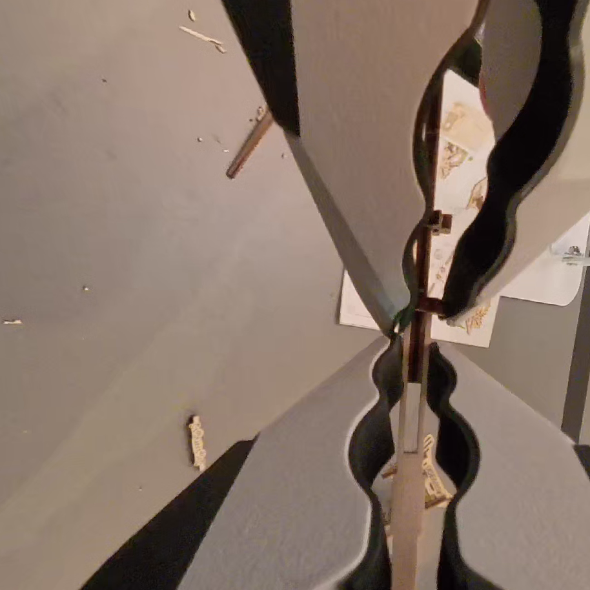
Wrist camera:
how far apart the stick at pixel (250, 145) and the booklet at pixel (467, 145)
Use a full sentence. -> The direct distance between the stick at pixel (250, 145) and the booklet at pixel (467, 145) works out to 143 mm.
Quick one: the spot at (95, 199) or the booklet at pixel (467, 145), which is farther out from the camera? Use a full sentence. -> Measured from the camera, the farther of the booklet at pixel (467, 145) and the spot at (95, 199) is the booklet at pixel (467, 145).
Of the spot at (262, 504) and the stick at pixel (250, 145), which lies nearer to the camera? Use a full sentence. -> Between the spot at (262, 504) and the stick at pixel (250, 145), the one more in the foreground is the spot at (262, 504).
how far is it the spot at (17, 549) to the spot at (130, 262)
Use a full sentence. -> distance from the spot at (17, 549) to the spot at (130, 262) is roughly 146 mm
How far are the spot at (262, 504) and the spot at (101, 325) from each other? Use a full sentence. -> The distance from the spot at (262, 504) to the spot at (101, 325) is 220 mm.
